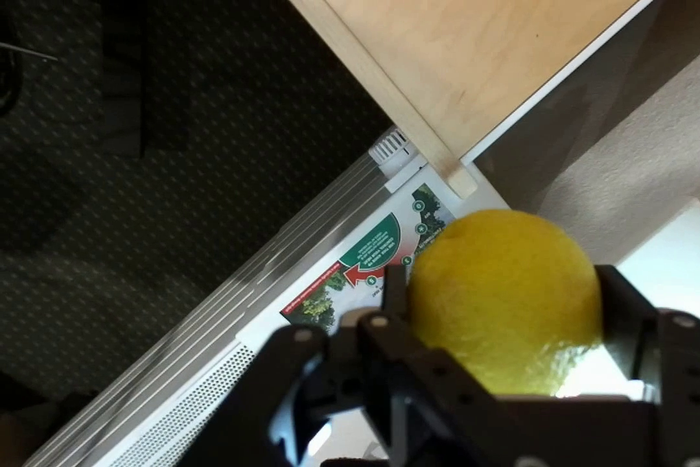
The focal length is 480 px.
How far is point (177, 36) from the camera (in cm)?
94.6
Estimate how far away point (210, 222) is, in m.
1.050
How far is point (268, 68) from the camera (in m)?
0.966
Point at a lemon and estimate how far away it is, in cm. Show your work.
Position in the image: (505, 292)
Endpoints: (438, 236), (575, 361)
Apparent span = √((575 − 438)² + (361 − 236)²) = 185 px
True span ≈ 5.8 cm
Depth = focal length × true span / apparent span = 480 × 5.8 / 185 = 15.0 cm
